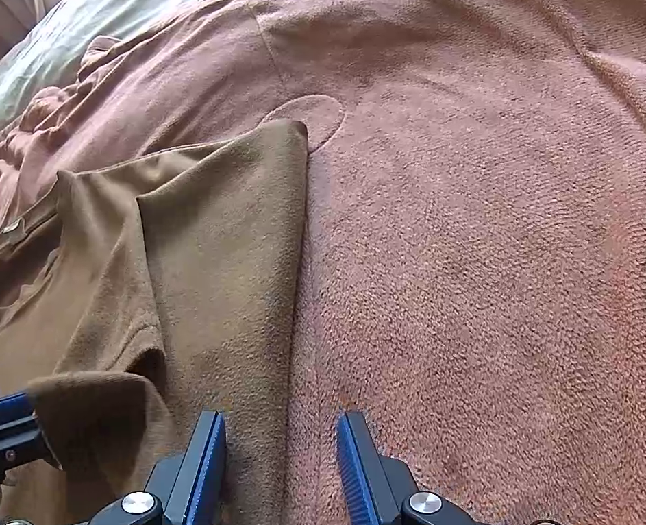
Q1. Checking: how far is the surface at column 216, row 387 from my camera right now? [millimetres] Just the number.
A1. 160

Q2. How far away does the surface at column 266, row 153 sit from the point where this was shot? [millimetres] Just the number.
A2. 215

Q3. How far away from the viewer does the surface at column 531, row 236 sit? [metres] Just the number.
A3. 0.153

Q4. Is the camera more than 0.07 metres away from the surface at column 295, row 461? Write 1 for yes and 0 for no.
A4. 1

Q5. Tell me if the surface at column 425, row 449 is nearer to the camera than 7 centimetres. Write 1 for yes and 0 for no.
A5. 0

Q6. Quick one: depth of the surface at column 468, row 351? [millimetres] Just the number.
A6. 146

